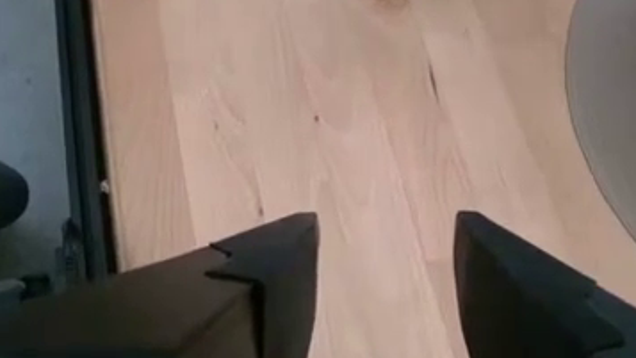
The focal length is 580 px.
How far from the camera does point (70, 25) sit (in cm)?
43.1

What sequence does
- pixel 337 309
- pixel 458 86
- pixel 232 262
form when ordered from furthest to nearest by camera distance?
pixel 458 86 → pixel 337 309 → pixel 232 262

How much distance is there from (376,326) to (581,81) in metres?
0.230

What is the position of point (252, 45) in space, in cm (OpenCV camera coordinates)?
(-4.9, -9.9, 42.4)

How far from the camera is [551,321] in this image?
0.067m

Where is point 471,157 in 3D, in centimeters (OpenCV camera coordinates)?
(10.4, -1.5, 39.3)

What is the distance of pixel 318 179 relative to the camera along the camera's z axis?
38.9cm

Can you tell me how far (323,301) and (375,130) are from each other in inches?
4.77

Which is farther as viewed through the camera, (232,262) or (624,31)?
(624,31)

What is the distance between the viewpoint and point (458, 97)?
40.9cm

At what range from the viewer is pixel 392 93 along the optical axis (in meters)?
0.409

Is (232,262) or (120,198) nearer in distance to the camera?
(232,262)

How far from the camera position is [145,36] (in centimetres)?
42.9

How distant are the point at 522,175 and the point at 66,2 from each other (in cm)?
36.0

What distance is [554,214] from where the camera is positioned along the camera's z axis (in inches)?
14.93

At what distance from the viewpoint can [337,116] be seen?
40.4 cm

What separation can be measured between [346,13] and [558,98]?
0.545ft

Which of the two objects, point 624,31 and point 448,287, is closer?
point 448,287

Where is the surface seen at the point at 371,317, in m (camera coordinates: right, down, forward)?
(0.033, 0.085, 0.358)

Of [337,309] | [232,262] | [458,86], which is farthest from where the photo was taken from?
[458,86]

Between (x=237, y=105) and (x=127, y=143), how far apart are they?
8.0cm

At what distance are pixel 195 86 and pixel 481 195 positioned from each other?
21.4 cm

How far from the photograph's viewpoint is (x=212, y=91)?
1.352 feet
